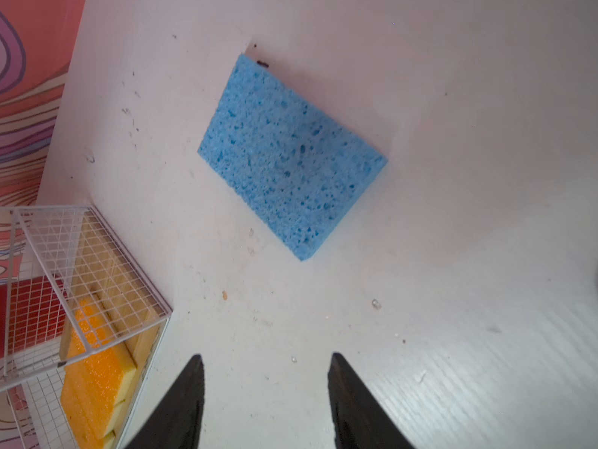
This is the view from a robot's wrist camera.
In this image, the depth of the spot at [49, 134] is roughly 38 centimetres.
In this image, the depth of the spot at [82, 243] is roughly 31 centimetres.
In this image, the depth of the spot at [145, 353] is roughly 26 centimetres.
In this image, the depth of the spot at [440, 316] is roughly 15 centimetres.
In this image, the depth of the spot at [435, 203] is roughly 15 centimetres.
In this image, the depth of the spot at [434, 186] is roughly 15 centimetres.
